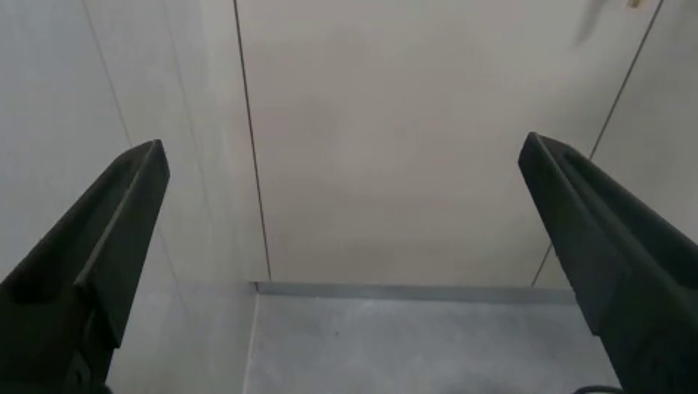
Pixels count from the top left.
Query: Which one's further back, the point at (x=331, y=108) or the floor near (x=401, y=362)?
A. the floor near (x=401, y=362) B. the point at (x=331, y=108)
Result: A
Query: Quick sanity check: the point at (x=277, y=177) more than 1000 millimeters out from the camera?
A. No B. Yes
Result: A
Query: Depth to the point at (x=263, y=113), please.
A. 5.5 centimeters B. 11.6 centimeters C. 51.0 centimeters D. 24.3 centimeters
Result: C
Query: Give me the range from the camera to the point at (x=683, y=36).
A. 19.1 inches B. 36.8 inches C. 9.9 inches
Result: A
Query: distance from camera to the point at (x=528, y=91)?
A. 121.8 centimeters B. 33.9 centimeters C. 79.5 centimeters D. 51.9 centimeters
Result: D
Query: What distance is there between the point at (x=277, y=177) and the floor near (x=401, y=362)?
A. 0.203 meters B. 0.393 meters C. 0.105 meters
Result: B
